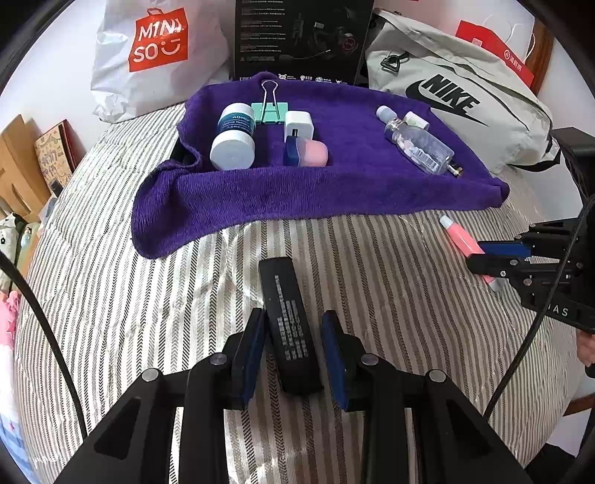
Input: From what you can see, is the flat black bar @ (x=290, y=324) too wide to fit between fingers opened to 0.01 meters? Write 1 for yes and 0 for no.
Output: 1
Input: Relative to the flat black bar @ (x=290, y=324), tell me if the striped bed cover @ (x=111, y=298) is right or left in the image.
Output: left
